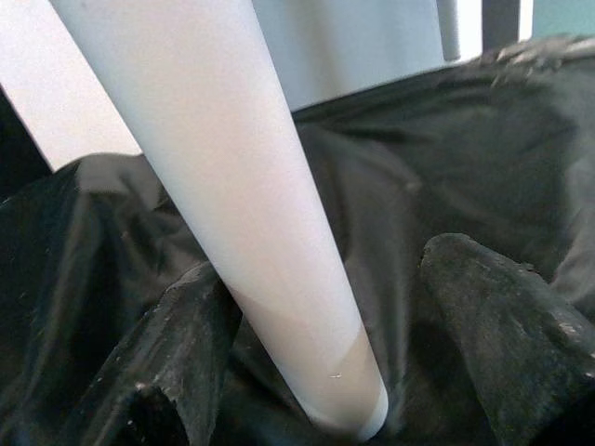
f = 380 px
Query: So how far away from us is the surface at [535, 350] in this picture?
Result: It's about 6 cm away.
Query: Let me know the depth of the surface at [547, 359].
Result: The camera is 6 cm from the surface at [547, 359].
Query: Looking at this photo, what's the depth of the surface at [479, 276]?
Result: Roughly 8 cm from the viewpoint.
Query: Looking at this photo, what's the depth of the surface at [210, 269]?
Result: The depth is 9 cm.
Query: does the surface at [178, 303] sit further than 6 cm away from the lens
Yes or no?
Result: Yes
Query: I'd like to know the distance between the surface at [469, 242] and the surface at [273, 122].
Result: I get 6 cm.
